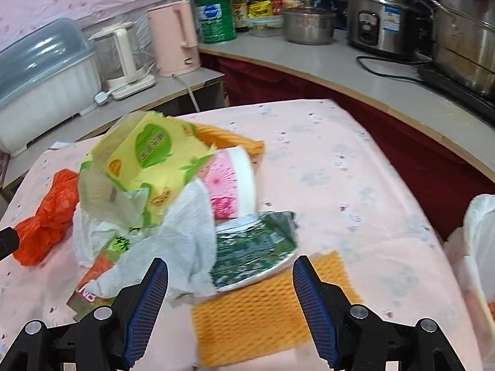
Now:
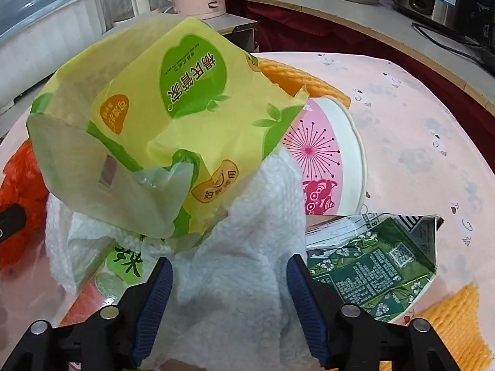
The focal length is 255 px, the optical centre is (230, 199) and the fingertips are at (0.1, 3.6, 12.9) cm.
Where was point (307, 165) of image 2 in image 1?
[216, 189]
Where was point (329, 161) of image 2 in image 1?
[229, 186]
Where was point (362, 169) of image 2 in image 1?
[253, 189]
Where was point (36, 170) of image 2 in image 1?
[64, 206]
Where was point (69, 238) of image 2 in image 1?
[90, 232]
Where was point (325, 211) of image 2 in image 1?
[228, 214]
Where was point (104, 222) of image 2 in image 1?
[110, 222]
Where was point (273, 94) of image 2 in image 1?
[198, 149]
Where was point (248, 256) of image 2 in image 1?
[181, 234]
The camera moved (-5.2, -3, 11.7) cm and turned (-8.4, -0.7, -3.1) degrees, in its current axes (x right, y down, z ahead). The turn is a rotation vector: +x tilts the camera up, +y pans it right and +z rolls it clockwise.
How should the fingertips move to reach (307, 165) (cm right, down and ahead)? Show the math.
Same point in image 1: (216, 189)
Lens distortion: small
With the camera's turn undone = (216, 189) rotated by (8.4, 0.7, 3.1) degrees = (221, 150)
Parallax in x = 221 − 307 = -86 px
Pixels from centre = 221 − 230 = -9 px
Depth = (focal length × move right − pixels from centre × move ahead) / parallax = (255 × (-5.2) − (-9) × 11.7) / (-86) = (-1326 − (-105.3)) / (-86) = -1220.7 / (-86) = 14.2 cm
Right of the camera ≈ 4.5 cm
Down from the camera ≈ -2.0 cm
From the fingertips = (right, down, depth) − fingertips = (4.5, -2.0, 14.2) − (0.1, 3.6, 12.9) = (4.4, -5.6, 1.3) cm
Between the fingers? no
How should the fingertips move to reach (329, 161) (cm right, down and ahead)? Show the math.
Same point in image 1: (229, 186)
Lens distortion: small
With the camera's turn undone = (229, 186) rotated by (8.4, 0.7, 3.1) degrees = (234, 148)
Parallax in x = 234 − 329 = -95 px
Pixels from centre = 234 − 230 = 4 px
Depth = (focal length × move right − pixels from centre × move ahead) / parallax = (255 × (-5.2) − 4 × 11.7) / (-95) = (-1326 − 46.8) / (-95) = -1372.8 / (-95) = 14.5 cm
Right of the camera ≈ 6.0 cm
Down from the camera ≈ -2.3 cm
From the fingertips = (right, down, depth) − fingertips = (6.0, -2.3, 14.5) − (0.1, 3.6, 12.9) = (5.9, -5.9, 1.6) cm
Between the fingers? no
